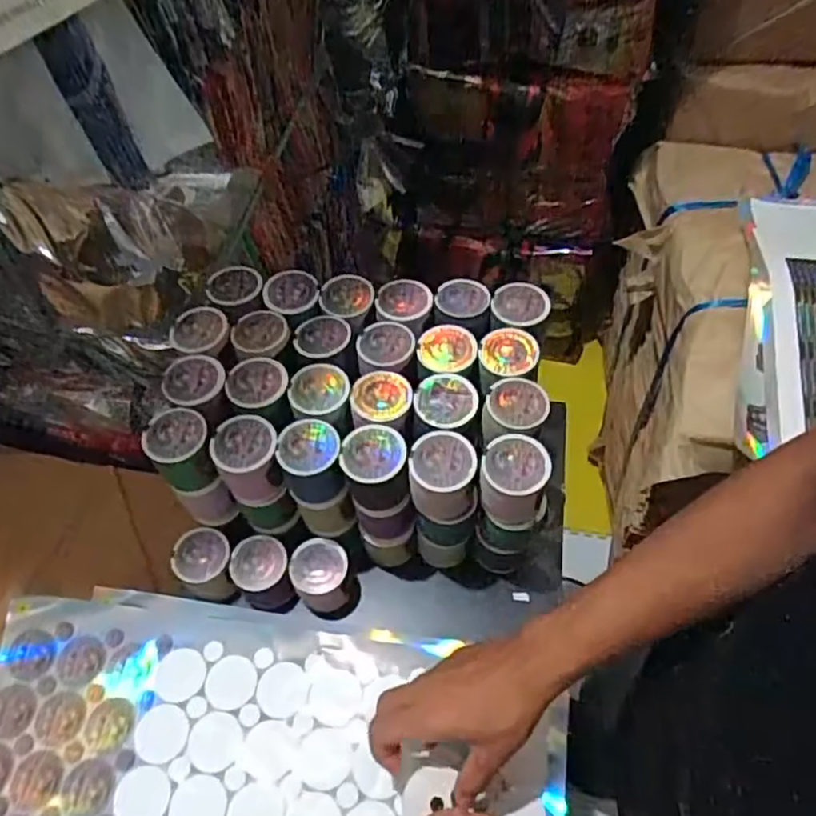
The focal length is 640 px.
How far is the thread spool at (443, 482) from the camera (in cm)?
56.3
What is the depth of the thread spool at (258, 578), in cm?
65.1
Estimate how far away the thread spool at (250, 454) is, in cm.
57.7
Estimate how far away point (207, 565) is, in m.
0.628
